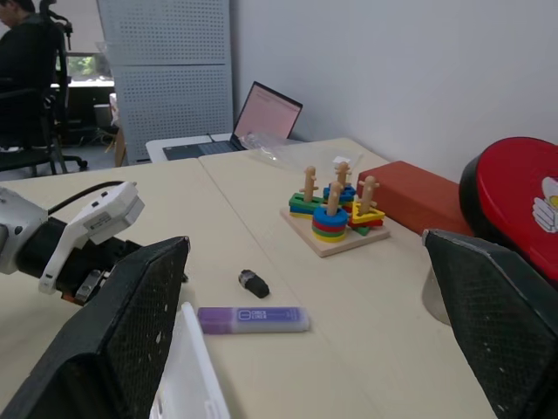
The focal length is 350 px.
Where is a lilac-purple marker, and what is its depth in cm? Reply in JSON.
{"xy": [229, 320], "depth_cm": 34.2}
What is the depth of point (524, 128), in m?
0.53
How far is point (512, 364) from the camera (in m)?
0.07
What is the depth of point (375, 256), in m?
0.47
